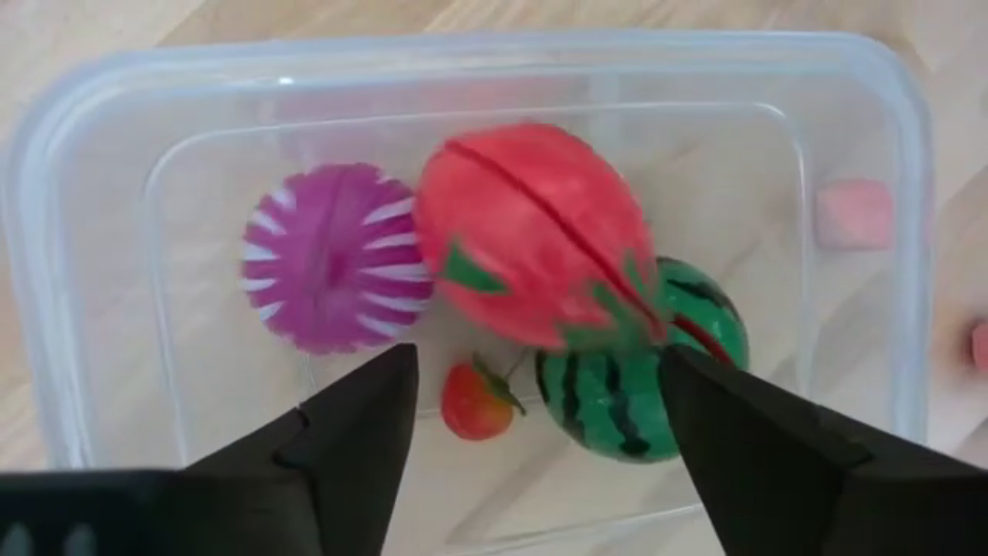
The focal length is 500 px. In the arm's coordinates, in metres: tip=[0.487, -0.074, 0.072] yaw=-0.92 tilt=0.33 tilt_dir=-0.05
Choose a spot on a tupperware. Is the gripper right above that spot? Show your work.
Tupperware: pixel (732, 118)
Spot straight below the gripper: (519, 347)
Gap right in the image ≈ 0.097 m
Gap up in the image ≈ 0.072 m
Image right, in the arm's axes = (cos(yaw), sin(yaw)) = (cos(-0.92), sin(-0.92)) = (0.606, -0.796)
Image up, in the arm's axes = (-sin(yaw), cos(yaw)) = (0.796, 0.606)
Move = gap right * image right + gap up * image up = 0.097 * (0.606, -0.796) + 0.072 * (0.796, 0.606) = (0.116, -0.034) m
Target = tip + move = (0.487, -0.074) + (0.116, -0.034) = (0.603, -0.108) m
Length of the move = sqrt(0.116^2 + (-0.034)^2) = 0.121 m
Lined up (within 0.02 m)? 0.121 >= 0.02, so no
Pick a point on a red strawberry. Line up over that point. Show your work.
Red strawberry: pixel (482, 402)
Spot straight below the gripper: (519, 347)
Gap right in the image ≈ -0.003 m
Gap up in the image ≈ -0.028 m
Image right, in the arm's axes = (cos(yaw), sin(yaw)) = (cos(-0.92), sin(-0.92)) = (0.606, -0.796)
Image up, in the arm's axes = (-sin(yaw), cos(yaw)) = (0.796, 0.606)
Move = gap right * image right + gap up * image up = -0.003 * (0.606, -0.796) + (-0.028) * (0.796, 0.606) = (-0.024, -0.015) m
Target = tip + move = (0.487, -0.074) + (-0.024, -0.015) = (0.463, -0.089) m
Length of the move = sqrt((-0.024)^2 + (-0.015)^2) = 0.028 m
Lined up to begin with (within 0.02 m)? 0.028 >= 0.02, so no
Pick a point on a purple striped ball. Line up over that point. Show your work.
Purple striped ball: pixel (337, 280)
Spot straight below the gripper: (519, 347)
Gap right in the image ≈ -0.046 m
Gap up in the image ≈ 0.017 m
Image right, in the arm's axes = (cos(yaw), sin(yaw)) = (cos(-0.92), sin(-0.92)) = (0.606, -0.796)
Image up, in the arm's axes = (-sin(yaw), cos(yaw)) = (0.796, 0.606)
Move = gap right * image right + gap up * image up = -0.046 * (0.606, -0.796) + 0.017 * (0.796, 0.606) = (-0.014, 0.047) m
Target = tip + move = (0.487, -0.074) + (-0.014, 0.047) = (0.473, -0.027) m
Length of the move = sqrt((-0.014)^2 + 0.047^2) = 0.049 m
Lined up to begin with (within 0.02 m)? 0.049 >= 0.02, so no
